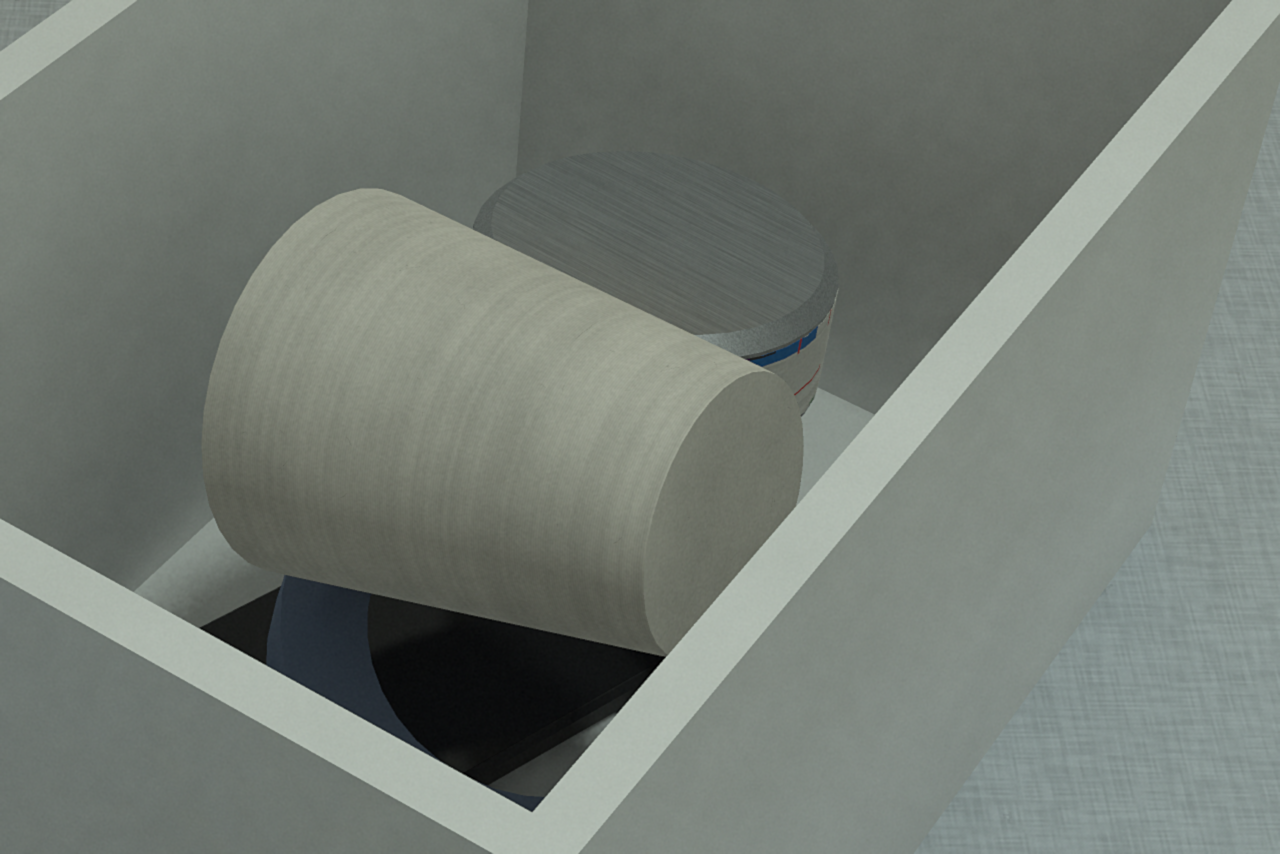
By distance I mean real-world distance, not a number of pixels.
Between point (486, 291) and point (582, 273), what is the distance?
0.080 metres

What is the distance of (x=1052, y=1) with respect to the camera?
672 mm

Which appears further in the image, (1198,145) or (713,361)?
(1198,145)

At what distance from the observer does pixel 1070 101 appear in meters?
0.685

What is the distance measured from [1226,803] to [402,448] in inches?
9.18

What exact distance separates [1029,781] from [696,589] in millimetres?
148

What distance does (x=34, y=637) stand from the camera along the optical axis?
492mm

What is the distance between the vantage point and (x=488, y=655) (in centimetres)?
69.5

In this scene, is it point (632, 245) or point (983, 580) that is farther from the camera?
point (632, 245)

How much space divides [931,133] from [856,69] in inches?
0.93

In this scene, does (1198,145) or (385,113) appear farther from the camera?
(385,113)

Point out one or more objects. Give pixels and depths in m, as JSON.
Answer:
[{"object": "cup", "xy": [486, 432], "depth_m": 0.572}]

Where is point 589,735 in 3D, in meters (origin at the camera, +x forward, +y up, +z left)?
(0.691, -0.072, 0.012)

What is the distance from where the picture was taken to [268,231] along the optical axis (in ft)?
2.272

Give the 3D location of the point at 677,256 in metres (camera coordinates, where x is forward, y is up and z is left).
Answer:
(0.677, 0.039, -0.009)

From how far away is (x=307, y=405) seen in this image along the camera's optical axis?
1.923 feet

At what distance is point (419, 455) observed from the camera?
577 mm

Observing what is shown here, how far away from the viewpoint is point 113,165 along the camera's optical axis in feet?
2.039
